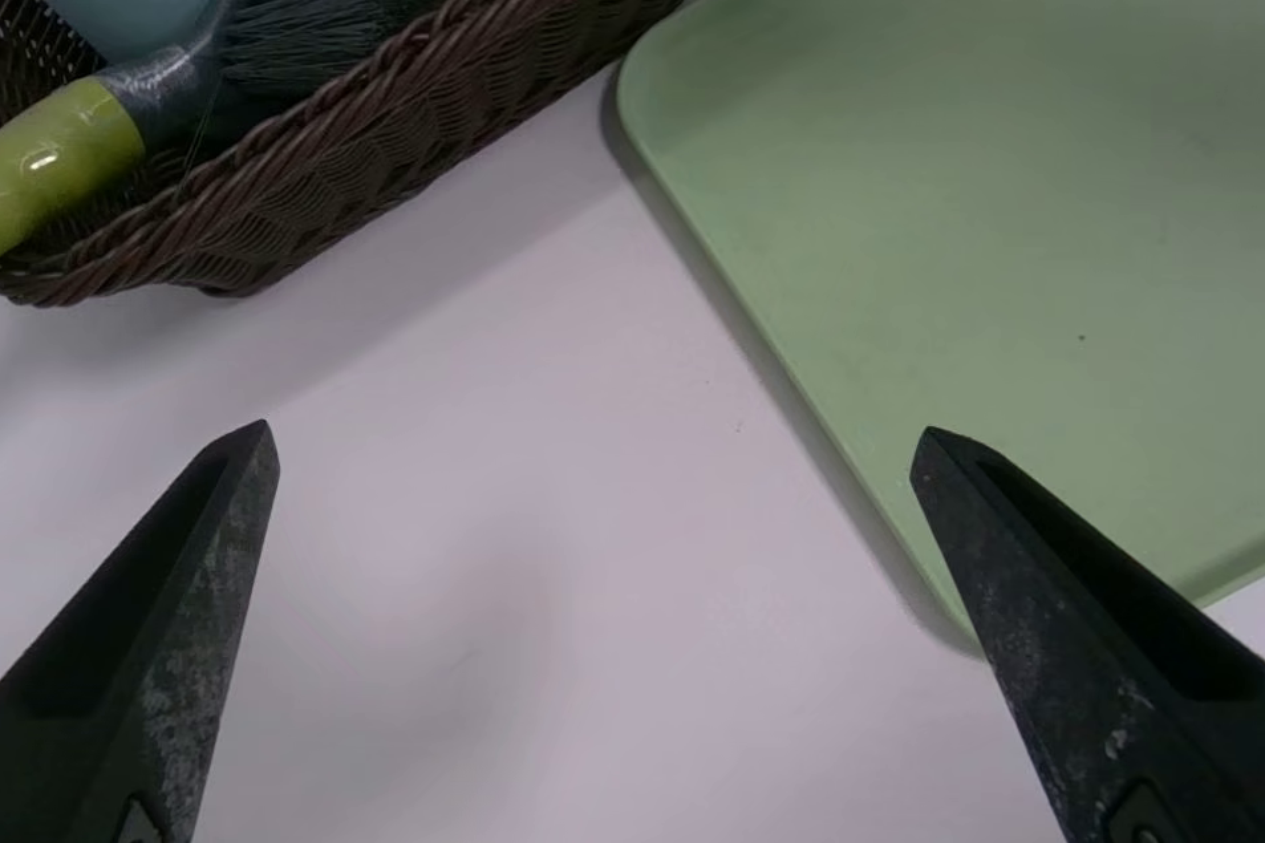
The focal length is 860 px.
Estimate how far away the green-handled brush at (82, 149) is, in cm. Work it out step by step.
Actual size ~ 2.9 cm
Edge pixels: (50, 96), (104, 186)
Apparent size = sqrt((104 - 50)**2 + (186 - 96)**2) = 105 px
Distance from the camera = focal length * actual size / apparent size = 860 * 2.9 / 105 = 23.8 cm
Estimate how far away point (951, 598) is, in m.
0.268
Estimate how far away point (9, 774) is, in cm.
6.8
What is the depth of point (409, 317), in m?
0.338
